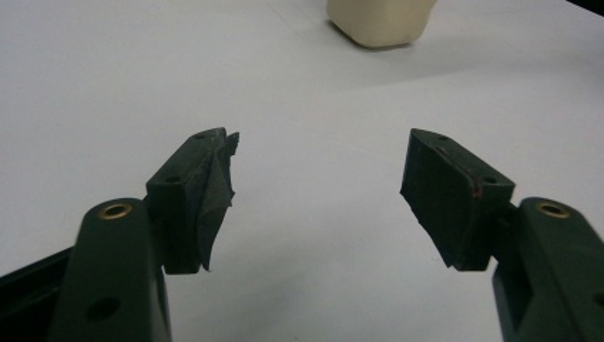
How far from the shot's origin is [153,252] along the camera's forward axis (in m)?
0.065

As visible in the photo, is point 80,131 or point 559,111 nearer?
point 80,131

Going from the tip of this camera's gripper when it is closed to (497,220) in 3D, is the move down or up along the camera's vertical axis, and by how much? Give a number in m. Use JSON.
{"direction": "down", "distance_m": 0.017}

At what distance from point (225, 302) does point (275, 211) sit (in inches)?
1.95

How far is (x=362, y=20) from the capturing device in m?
0.272

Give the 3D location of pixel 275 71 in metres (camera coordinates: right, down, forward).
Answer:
(-0.021, -0.079, 0.245)

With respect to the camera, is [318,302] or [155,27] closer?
[318,302]

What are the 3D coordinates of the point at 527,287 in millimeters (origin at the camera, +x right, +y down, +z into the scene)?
(49, 25, 66)

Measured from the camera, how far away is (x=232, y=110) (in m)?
0.206

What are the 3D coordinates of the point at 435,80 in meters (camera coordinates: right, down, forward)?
(0.118, -0.081, 0.274)

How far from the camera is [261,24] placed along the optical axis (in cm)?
29.7

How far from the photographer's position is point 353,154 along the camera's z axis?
19.5 centimetres

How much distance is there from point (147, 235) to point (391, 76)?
249 mm

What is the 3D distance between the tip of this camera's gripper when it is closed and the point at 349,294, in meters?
0.066

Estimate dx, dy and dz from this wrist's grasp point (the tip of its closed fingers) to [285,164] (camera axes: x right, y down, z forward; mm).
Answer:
(-14, 1, 73)

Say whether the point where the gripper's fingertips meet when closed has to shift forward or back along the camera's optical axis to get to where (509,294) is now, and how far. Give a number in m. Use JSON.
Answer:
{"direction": "back", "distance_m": 0.038}

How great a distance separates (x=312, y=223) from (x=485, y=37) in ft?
1.131

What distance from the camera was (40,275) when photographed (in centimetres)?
6.3

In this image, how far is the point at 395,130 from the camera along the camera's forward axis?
0.217m

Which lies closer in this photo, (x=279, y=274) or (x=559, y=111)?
(x=279, y=274)

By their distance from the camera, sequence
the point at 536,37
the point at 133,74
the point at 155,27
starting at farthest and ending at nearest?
the point at 536,37, the point at 155,27, the point at 133,74

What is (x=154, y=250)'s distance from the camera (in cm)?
6.8

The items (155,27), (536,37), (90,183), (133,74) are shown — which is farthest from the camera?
(536,37)

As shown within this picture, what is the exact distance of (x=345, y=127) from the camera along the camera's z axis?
0.694ft

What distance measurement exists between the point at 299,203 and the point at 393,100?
0.130m

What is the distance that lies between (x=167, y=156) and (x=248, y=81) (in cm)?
9.0

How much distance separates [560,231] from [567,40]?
47.1 cm
